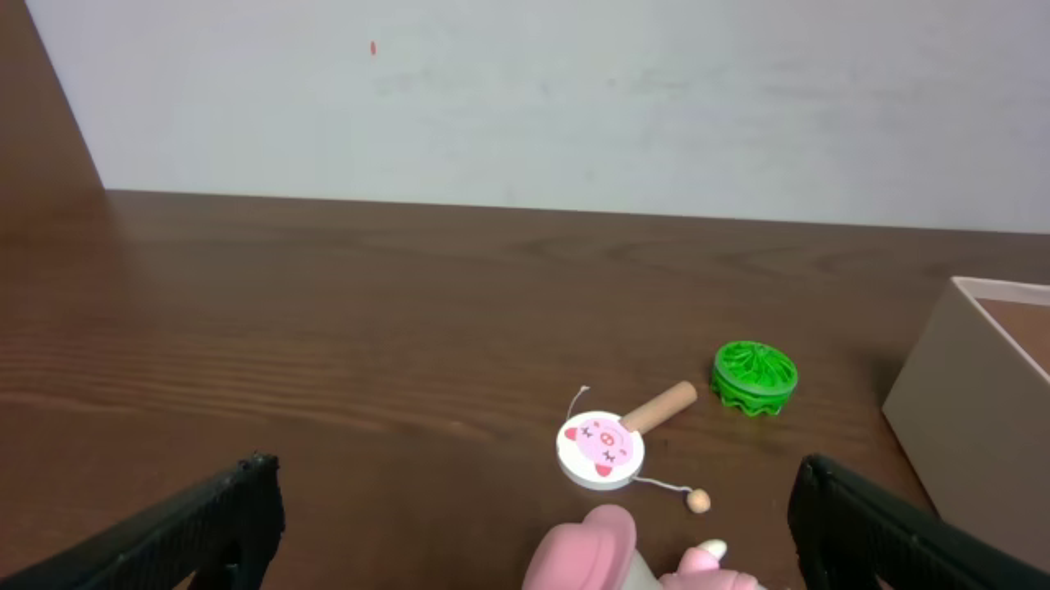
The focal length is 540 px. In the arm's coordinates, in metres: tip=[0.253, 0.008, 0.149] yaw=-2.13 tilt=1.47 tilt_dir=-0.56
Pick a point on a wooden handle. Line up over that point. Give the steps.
Wooden handle: pixel (676, 399)
Where the gripper would land: below the image
Offset right in the image: about 0.098 m
Offset up in the image: about 0.188 m
Image right, in the arm's axes = (cos(yaw), sin(yaw)) = (cos(-2.13), sin(-2.13)) = (-0.531, -0.848)
Image up, in the arm's axes = (-sin(yaw), cos(yaw)) = (0.848, -0.531)
Move = offset right * image right + offset up * image up = 0.098 * (-0.531, -0.848) + 0.188 * (0.848, -0.531) = (0.107, -0.183) m
Target = tip + move = (0.253, 0.008) + (0.107, -0.183) = (0.360, -0.175) m
Length of the move = sqrt(0.107^2 + (-0.183)^2) = 0.212 m
Lined up before moving (within 0.02 m)? 0.212 >= 0.02, so no
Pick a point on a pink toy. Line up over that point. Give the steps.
Pink toy: pixel (584, 559)
Where the gripper would land: below the image
Offset right in the image: about 0.025 m
Offset up in the image: about 0.054 m
Image right, in the arm's axes = (cos(yaw), sin(yaw)) = (cos(-2.13), sin(-2.13)) = (-0.531, -0.848)
Image up, in the arm's axes = (-sin(yaw), cos(yaw)) = (0.848, -0.531)
Move = offset right * image right + offset up * image up = 0.025 * (-0.531, -0.848) + 0.054 * (0.848, -0.531) = (0.033, -0.050) m
Target = tip + move = (0.253, 0.008) + (0.033, -0.050) = (0.286, -0.042) m
Length of the move = sqrt(0.033^2 + (-0.050)^2) = 0.060 m
Lined up before moving (within 0.02 m)? 0.060 >= 0.02, so no
